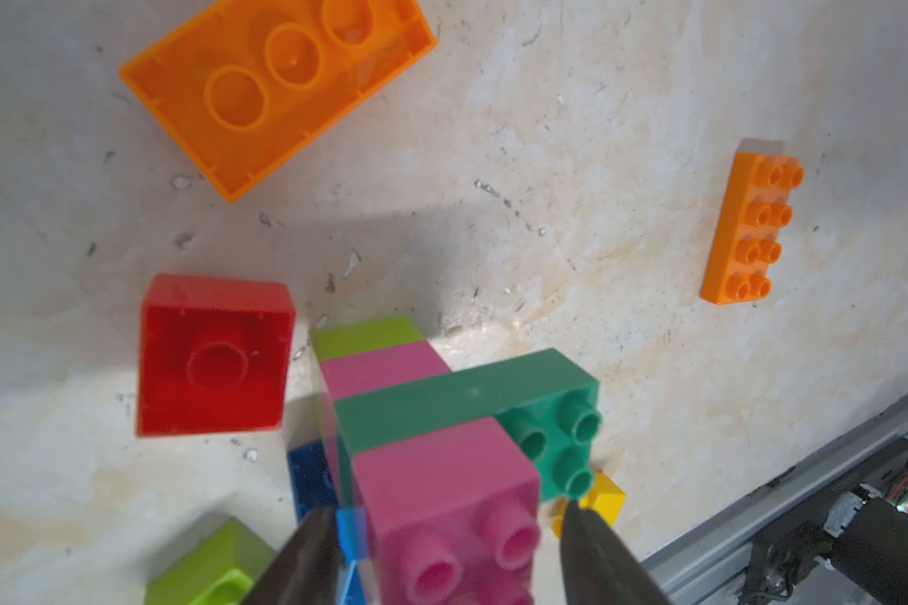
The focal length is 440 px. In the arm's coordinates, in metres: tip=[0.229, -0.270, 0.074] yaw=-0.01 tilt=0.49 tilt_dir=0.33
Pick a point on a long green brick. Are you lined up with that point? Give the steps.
Long green brick: pixel (477, 401)
Going straight down, the gripper lands at: (441, 523)
Error right in the picture ≈ 0.013 m
Error up in the picture ≈ 0.020 m
Picture right, in the arm's axes = (cos(yaw), sin(yaw)) = (cos(-0.01), sin(-0.01)) = (1.000, -0.010)
Picture up, in the arm's axes = (-sin(yaw), cos(yaw)) = (0.010, 1.000)
Move = error right × picture right + error up × picture up = 0.013 × (1.000, -0.010) + 0.020 × (0.010, 1.000) = (0.013, 0.020) m
Goal = tip + move = (0.229, -0.270) + (0.013, 0.020) = (0.242, -0.250) m
Length of the move = √(0.013² + 0.020²) = 0.024 m
Lined up (within 0.02 m)? 0.024 ≥ 0.02, so no
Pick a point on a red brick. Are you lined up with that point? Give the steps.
Red brick: pixel (215, 355)
Going straight down, the gripper lands at: (441, 523)
Error right in the picture ≈ -0.039 m
Error up in the picture ≈ 0.028 m
Picture right, in the arm's axes = (cos(yaw), sin(yaw)) = (cos(-0.01), sin(-0.01)) = (1.000, -0.010)
Picture up, in the arm's axes = (-sin(yaw), cos(yaw)) = (0.010, 1.000)
Move = error right × picture right + error up × picture up = -0.039 × (1.000, -0.010) + 0.028 × (0.010, 1.000) = (-0.039, 0.028) m
Goal = tip + move = (0.229, -0.270) + (-0.039, 0.028) = (0.190, -0.242) m
Length of the move = √((-0.039)² + 0.028²) = 0.048 m
Lined up (within 0.02 m)? 0.048 ≥ 0.02, so no
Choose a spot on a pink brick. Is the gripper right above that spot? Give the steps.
Pink brick: pixel (442, 490)
Going straight down, the gripper lands at: (441, 523)
Error right in the picture ≈ -0.005 m
Error up in the picture ≈ 0.020 m
Picture right, in the arm's axes = (cos(yaw), sin(yaw)) = (cos(-0.01), sin(-0.01)) = (1.000, -0.010)
Picture up, in the arm's axes = (-sin(yaw), cos(yaw)) = (0.010, 1.000)
Move = error right × picture right + error up × picture up = -0.005 × (1.000, -0.010) + 0.020 × (0.010, 1.000) = (-0.005, 0.020) m
Goal = tip + move = (0.229, -0.270) + (-0.005, 0.020) = (0.224, -0.250) m
Length of the move = √((-0.005)² + 0.020²) = 0.021 m
Lined up (within 0.02 m)? 0.021 ≥ 0.02, so no
